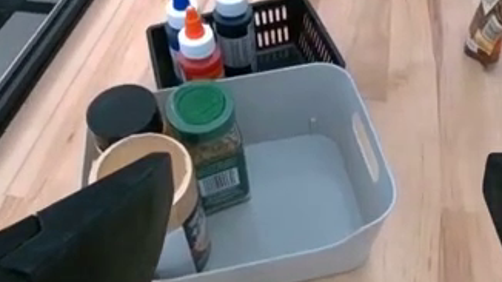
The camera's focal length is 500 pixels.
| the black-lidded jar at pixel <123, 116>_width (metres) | 0.042 |
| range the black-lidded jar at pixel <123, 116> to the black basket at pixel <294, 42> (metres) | 0.238 |
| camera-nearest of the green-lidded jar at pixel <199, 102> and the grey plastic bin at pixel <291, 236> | green-lidded jar |
